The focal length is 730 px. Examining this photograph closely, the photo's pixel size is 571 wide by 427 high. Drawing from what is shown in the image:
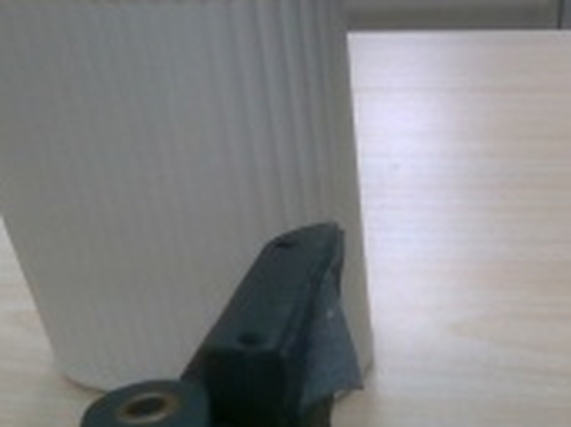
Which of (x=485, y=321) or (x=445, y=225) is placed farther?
(x=445, y=225)

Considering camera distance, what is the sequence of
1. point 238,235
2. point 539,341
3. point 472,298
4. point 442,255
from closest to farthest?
point 238,235 < point 539,341 < point 472,298 < point 442,255

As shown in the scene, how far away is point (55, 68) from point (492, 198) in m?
0.189

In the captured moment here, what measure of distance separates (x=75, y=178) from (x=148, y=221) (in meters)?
0.019

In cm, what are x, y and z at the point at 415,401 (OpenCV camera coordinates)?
(3.6, 5.3, 20.0)

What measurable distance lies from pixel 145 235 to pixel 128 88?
37 millimetres

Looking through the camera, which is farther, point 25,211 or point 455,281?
point 455,281

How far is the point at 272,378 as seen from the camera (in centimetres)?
7.2

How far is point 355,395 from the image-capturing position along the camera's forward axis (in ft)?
0.677

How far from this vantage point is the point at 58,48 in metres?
0.164

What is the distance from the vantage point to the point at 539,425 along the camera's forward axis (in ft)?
0.607

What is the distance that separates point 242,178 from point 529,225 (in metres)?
0.148

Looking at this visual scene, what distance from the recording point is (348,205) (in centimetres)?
18.9

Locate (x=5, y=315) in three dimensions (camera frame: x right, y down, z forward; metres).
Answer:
(-0.092, 0.034, 0.264)

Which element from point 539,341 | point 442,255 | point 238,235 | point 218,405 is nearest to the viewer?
point 218,405

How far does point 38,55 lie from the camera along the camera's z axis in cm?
16.7

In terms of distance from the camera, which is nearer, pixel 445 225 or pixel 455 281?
pixel 455 281

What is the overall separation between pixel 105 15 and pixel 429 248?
0.501 ft

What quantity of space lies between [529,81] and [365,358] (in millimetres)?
265

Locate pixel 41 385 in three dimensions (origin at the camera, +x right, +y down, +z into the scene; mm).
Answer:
(-70, 51, 229)

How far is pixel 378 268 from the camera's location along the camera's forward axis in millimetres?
262

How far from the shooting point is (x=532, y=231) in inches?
10.64

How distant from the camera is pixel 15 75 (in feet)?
0.566
